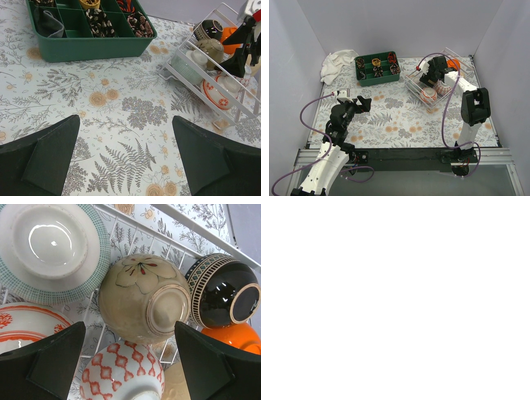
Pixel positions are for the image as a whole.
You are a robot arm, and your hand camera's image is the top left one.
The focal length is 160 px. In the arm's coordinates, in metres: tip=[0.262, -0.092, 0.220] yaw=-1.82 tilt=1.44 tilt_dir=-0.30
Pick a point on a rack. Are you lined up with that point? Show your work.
Rack: pixel (204, 96)
Spot straight below the gripper: (87, 159)
Error right in the picture: about 0.280 m
Error up in the picture: about 0.178 m
Picture right, in the arm's axes = (cos(yaw), sin(yaw)) = (cos(-1.82), sin(-1.82)) = (-0.247, -0.969)
Picture up, in the arm's axes = (-sin(yaw), cos(yaw)) = (0.969, -0.247)
Move = error right * picture right + error up * picture up = 0.280 * (-0.247, -0.969) + 0.178 * (0.969, -0.247) = (0.103, -0.315) m
Target = tip + move = (0.262, -0.092) + (0.103, -0.315) = (0.365, -0.407) m
Length of the move = sqrt(0.103^2 + (-0.315)^2) = 0.331 m
Lined up (within 0.02 m)? 0.331 >= 0.02, so no
